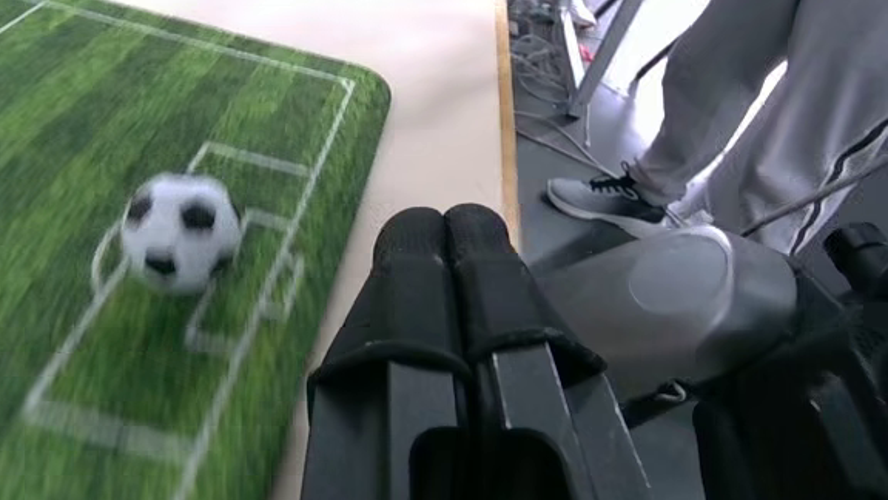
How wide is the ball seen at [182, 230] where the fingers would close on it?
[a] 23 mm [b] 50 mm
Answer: [a]
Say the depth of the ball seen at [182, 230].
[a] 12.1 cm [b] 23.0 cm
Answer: [a]
